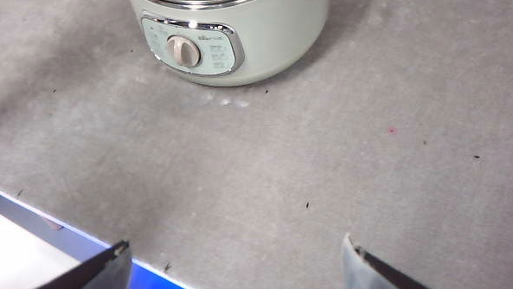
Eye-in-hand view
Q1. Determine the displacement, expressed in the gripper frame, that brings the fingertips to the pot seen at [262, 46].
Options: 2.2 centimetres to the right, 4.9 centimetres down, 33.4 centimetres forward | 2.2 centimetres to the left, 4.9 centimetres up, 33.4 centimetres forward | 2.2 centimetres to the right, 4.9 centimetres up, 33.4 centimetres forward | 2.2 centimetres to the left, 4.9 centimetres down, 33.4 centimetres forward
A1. 2.2 centimetres to the right, 4.9 centimetres up, 33.4 centimetres forward

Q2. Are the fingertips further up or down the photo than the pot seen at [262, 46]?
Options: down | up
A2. down

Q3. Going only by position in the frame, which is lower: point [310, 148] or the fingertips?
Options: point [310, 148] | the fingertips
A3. the fingertips

